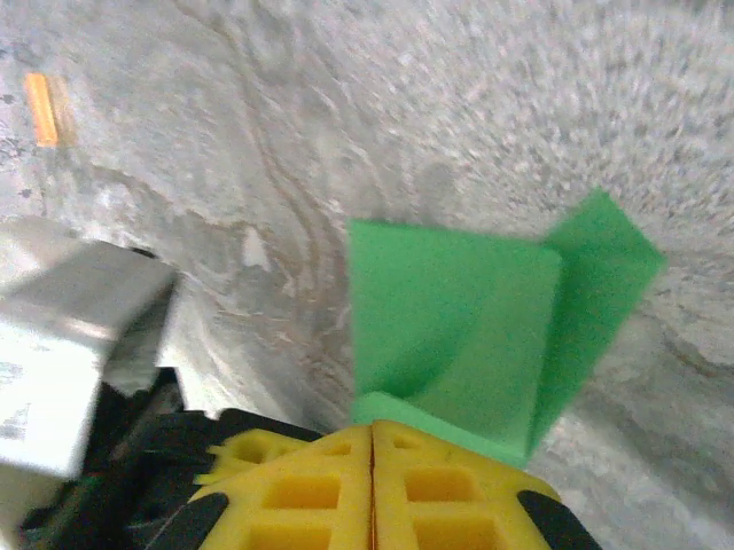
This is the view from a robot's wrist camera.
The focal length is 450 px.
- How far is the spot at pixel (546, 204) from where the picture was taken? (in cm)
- About 9.3 cm
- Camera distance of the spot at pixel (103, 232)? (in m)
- About 0.362 m
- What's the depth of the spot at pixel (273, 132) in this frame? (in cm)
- About 16.0 cm
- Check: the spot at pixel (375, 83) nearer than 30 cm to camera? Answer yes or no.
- Yes
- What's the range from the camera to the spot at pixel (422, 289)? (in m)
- About 0.119 m
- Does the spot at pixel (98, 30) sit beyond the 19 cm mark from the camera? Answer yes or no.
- Yes
